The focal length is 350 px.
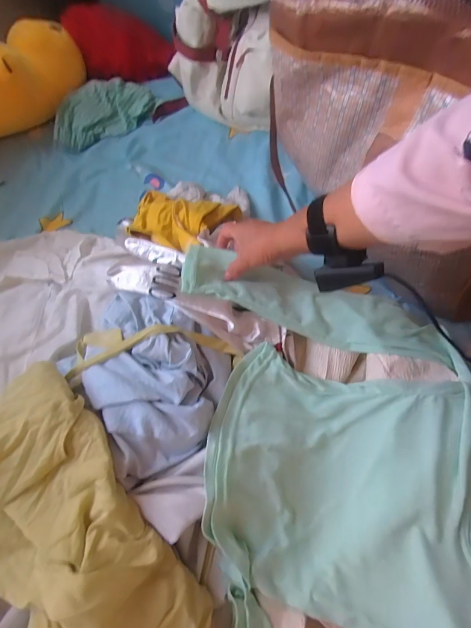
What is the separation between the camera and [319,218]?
35.4 cm

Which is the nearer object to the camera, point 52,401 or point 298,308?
point 52,401

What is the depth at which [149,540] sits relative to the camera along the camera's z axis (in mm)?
371

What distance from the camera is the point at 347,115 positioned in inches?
17.42

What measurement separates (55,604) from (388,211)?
450mm

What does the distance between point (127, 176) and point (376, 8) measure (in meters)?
0.534

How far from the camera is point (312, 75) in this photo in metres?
0.434

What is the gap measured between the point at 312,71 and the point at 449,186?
0.899 feet

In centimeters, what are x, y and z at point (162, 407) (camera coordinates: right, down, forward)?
(-8.9, 11.4, 42.0)

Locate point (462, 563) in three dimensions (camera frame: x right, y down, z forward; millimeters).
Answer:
(248, 273, 366)

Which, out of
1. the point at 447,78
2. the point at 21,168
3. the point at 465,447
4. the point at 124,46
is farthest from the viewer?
the point at 124,46

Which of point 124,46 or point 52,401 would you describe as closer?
point 52,401

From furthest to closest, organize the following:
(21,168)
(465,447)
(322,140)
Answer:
1. (21,168)
2. (322,140)
3. (465,447)

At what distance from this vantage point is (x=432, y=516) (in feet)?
1.280

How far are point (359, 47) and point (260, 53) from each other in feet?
1.263

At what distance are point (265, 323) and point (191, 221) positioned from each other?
0.662 ft

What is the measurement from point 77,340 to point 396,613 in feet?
1.705

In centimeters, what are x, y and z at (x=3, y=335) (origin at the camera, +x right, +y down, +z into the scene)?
(-35.1, 3.4, 53.0)

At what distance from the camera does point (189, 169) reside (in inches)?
29.56

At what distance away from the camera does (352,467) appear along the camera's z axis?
1.428ft

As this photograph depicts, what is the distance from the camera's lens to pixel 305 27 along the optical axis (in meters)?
0.398

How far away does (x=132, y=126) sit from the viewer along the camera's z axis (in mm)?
809

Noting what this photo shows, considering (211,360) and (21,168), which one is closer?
(211,360)
